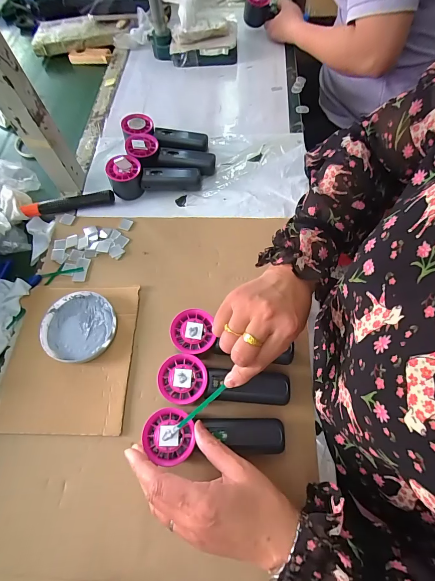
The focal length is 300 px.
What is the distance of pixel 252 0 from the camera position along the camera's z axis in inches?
27.86

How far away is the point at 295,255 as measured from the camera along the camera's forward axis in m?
0.33

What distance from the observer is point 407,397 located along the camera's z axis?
0.19 m

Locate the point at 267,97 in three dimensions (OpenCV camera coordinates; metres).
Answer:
(0.108, -0.416, 0.656)

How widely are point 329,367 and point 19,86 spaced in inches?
20.85

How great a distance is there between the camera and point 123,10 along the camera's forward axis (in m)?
0.75

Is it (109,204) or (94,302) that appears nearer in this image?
(94,302)

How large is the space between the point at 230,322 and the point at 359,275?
0.12m

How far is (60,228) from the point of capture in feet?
1.72

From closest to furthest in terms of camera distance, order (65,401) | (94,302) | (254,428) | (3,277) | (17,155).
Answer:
(254,428) < (65,401) < (94,302) < (3,277) < (17,155)

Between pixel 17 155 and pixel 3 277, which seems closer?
pixel 3 277

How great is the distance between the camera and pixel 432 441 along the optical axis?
17.6cm

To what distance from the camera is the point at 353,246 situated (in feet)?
1.17

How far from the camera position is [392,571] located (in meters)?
0.24

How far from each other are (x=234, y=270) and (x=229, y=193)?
0.523 ft

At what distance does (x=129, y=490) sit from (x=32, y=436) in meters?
0.14

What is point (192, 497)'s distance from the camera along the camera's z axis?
0.26 meters

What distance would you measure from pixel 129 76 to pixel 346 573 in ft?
3.05

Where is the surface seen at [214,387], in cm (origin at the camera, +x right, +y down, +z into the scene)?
(-0.3, 11.4, 36.0)

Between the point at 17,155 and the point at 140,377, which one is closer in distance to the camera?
the point at 140,377

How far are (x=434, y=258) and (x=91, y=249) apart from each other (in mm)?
459

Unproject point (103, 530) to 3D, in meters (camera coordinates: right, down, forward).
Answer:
(-0.127, 0.269, 0.341)

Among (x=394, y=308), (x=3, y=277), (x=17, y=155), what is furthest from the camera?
(x=17, y=155)
